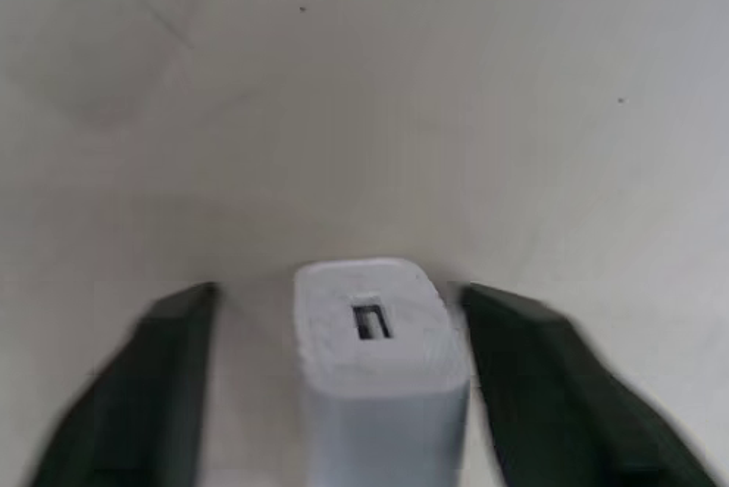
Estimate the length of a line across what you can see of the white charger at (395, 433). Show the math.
Physical size ≈ 2.2 cm
Opposite edges: (308, 440), (464, 429)
Size in the image = √((464 - 308)² + (440 - 429)²) = 156 px
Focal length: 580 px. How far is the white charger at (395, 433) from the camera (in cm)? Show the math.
Depth = focal length · physical size / size in the image = 580 · 2.2 / 156 = 8.2 cm
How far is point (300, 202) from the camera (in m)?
0.097
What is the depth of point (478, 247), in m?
0.102
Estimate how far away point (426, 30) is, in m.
0.085
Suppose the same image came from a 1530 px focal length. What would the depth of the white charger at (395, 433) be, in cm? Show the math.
Depth = focal length · physical size / size in the image = 1530 · 2.2 / 156 = 21.6 cm
